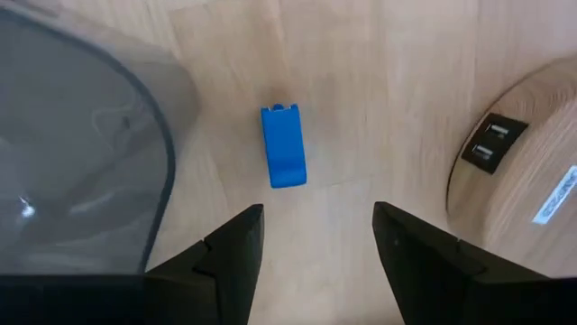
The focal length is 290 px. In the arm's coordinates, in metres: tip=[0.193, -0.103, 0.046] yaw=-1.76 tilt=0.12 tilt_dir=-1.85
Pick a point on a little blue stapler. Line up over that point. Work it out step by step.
Little blue stapler: pixel (283, 147)
Going straight down, the gripper lands at: (304, 181)
Gap right in the picture ≈ -0.010 m
Gap up in the picture ≈ 0.016 m
Picture right, in the arm's axes = (cos(yaw), sin(yaw)) = (cos(-1.76), sin(-1.76)) = (-0.188, -0.982)
Picture up, in the arm's axes = (-sin(yaw), cos(yaw)) = (0.982, -0.188)
Move = gap right × picture right + gap up × picture up = -0.010 × (-0.188, -0.982) + 0.016 × (0.982, -0.188) = (0.018, 0.007) m
New position = tip + move = (0.193, -0.103) + (0.018, 0.007) = (0.211, -0.096) m
Length of the move = √(0.018² + 0.007²) = 0.019 m
Lined up before the move (within 0.02 m)? 0.019 < 0.02, so yes
